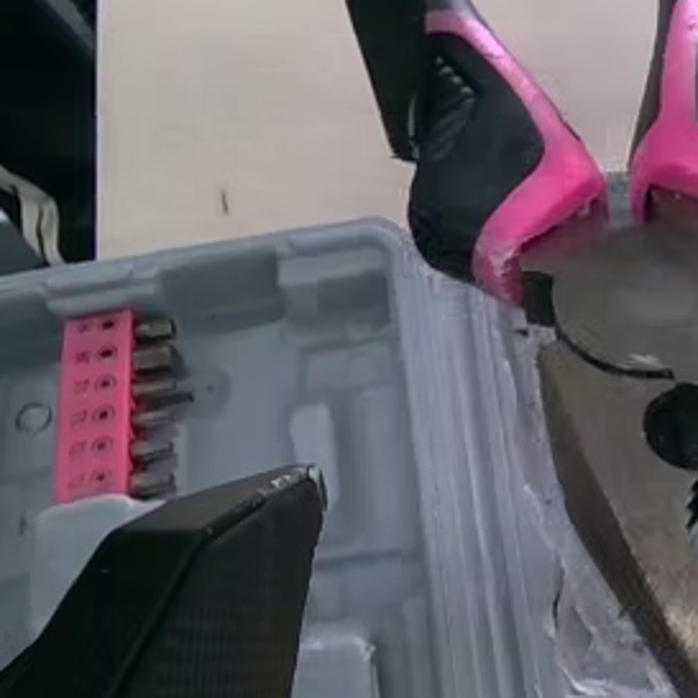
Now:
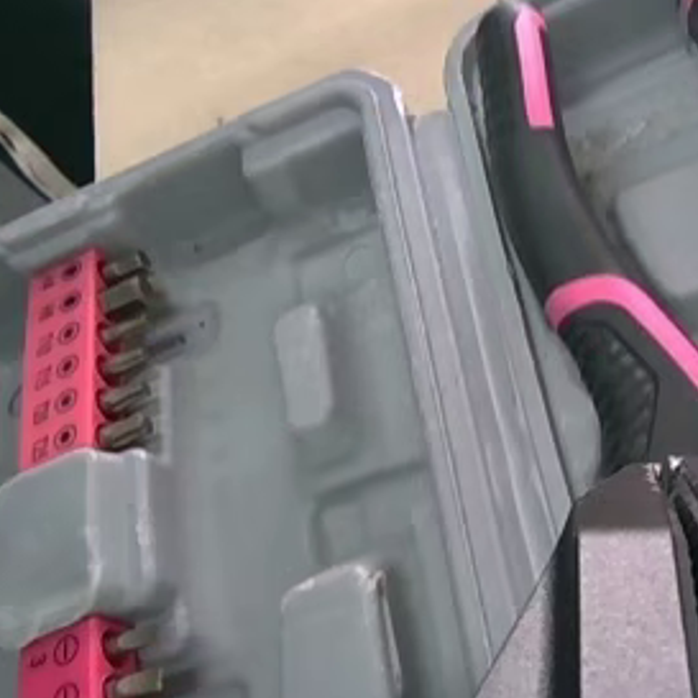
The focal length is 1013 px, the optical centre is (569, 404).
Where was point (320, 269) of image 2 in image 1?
[325, 366]
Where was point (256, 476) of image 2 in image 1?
hidden
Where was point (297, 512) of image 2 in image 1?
hidden
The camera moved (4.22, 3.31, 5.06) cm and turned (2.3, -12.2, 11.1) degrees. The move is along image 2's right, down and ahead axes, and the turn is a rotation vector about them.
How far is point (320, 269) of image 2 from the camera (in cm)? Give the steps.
Same point in image 1: (325, 366)
Lens distortion: small
With the camera's turn undone = (325, 366) rotated by (-2.3, 12.2, -11.1) degrees = (545, 433)
Disparity in x = 545 - 320 = 225 px
Pixels from centre = 545 - 569 = -24 px
Depth = (focal length × move right - pixels from centre × move ahead) / disparity = (1013 × 4.22 - (-24) × 5.06) / 225 = (4274.86 - (-121.44)) / 225 = 4396.3 / 225 = 19.5 cm
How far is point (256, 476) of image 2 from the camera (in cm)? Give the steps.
Same point in image 1: hidden, so can't triangulate
Depth ≈ 17.2 cm
